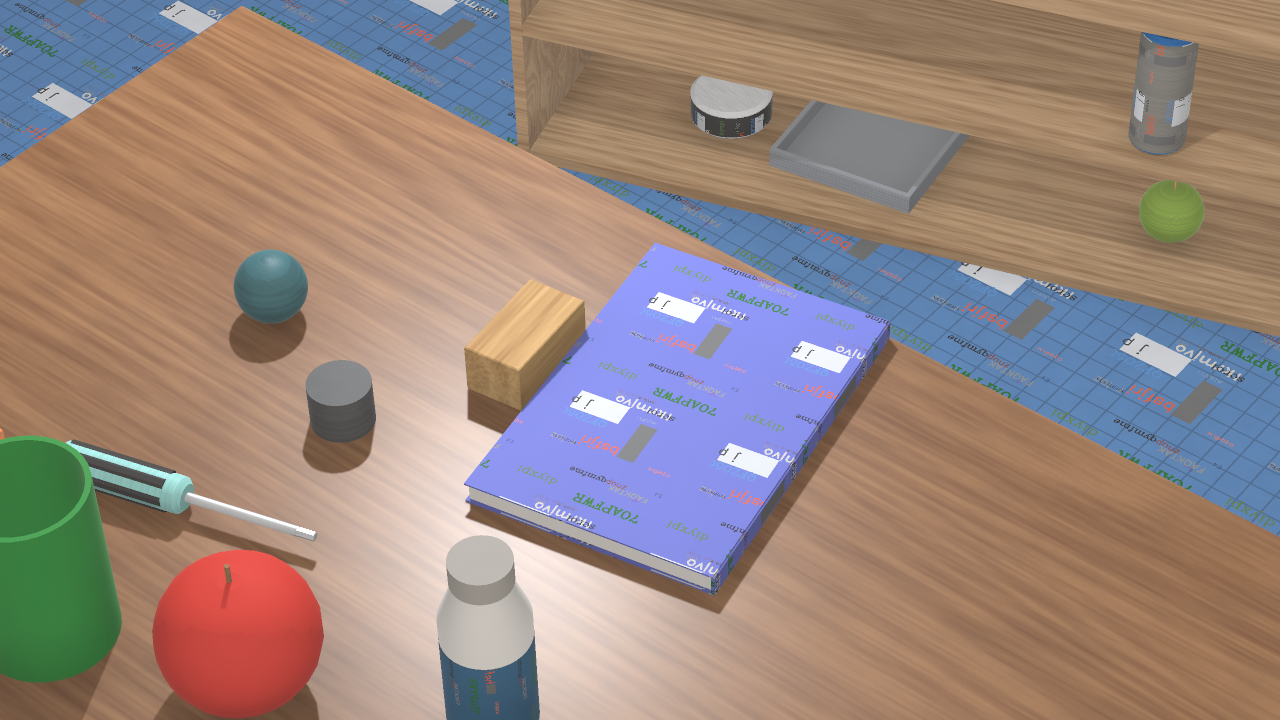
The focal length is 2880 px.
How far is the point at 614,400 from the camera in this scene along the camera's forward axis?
149.2 centimetres

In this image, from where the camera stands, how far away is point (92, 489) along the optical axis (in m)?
1.339

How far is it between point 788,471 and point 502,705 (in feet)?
0.745

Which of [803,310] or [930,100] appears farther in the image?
[930,100]

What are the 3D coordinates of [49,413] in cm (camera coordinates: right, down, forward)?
(-31.0, 2.8, 151.2)

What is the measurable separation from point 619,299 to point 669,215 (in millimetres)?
1363

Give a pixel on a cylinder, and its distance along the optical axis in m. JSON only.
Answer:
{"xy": [340, 401], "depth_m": 1.476}

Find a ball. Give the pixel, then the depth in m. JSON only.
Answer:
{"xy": [270, 286], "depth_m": 1.531}

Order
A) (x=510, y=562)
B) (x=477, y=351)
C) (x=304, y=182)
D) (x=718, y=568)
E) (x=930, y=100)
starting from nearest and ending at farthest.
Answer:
(x=510, y=562)
(x=718, y=568)
(x=477, y=351)
(x=304, y=182)
(x=930, y=100)

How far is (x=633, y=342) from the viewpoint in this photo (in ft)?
4.999

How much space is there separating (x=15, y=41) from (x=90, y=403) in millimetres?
1710

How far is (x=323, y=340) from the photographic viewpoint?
1549mm

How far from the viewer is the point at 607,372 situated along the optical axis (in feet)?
4.945

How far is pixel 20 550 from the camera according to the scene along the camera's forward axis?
4.313 feet

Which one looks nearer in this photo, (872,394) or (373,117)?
(872,394)

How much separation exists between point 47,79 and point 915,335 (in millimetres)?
995

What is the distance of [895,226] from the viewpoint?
2867 mm

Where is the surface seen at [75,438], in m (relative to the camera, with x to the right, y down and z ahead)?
(-0.294, 0.041, 1.498)

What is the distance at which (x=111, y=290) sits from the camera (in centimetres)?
158.2
